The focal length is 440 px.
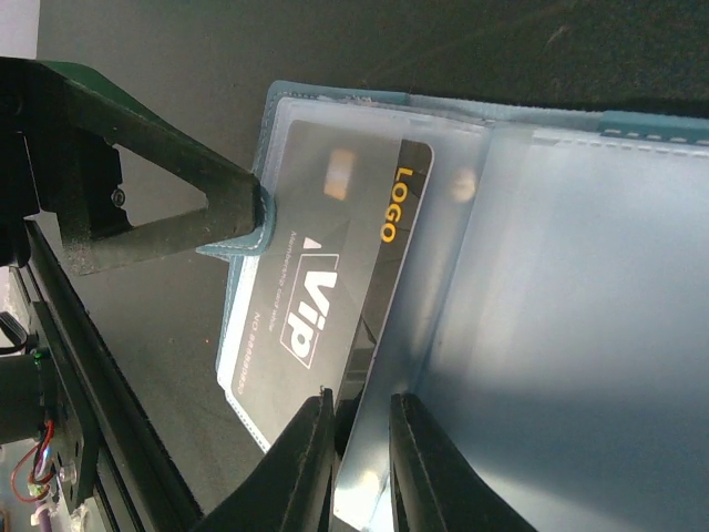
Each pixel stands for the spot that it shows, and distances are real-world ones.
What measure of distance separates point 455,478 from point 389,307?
0.122 ft

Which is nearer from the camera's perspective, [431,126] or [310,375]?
[431,126]

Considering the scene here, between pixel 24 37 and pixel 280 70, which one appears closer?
pixel 280 70

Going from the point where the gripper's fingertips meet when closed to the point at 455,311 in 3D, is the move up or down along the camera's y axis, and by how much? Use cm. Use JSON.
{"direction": "up", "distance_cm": 2.5}

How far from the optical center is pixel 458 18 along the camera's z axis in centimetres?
9.2

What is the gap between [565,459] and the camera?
7.2 centimetres

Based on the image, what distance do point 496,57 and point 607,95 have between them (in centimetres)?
2.4

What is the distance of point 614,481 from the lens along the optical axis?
67 millimetres

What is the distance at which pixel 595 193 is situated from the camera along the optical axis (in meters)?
0.064

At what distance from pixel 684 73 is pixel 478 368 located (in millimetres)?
57

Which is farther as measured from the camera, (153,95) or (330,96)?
(153,95)

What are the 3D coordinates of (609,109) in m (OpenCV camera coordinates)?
(0.043, -0.026, 0.072)

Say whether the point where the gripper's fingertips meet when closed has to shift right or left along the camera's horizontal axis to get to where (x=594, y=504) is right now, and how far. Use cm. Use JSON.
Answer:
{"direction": "right", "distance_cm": 3.7}

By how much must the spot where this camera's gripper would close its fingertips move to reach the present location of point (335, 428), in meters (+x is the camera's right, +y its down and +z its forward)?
(-0.006, 0.003, 0.003)

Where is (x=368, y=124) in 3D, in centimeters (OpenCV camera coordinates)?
(0.4, -3.1, 9.3)

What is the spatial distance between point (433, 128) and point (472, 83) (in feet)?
0.052

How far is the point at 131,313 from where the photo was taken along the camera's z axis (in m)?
0.234

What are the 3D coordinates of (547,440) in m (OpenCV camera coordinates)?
(0.034, 0.030, 0.074)

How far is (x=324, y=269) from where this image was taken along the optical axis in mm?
103

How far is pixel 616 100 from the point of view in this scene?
7.1 cm

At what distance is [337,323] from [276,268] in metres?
0.028

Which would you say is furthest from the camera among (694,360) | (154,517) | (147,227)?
(154,517)

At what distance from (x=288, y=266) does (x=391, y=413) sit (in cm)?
4.7

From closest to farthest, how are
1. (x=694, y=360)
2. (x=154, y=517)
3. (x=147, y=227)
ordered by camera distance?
1. (x=694, y=360)
2. (x=147, y=227)
3. (x=154, y=517)

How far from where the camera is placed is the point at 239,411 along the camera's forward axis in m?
0.131

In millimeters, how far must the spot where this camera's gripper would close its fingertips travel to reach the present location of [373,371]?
12

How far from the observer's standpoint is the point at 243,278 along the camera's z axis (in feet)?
0.427
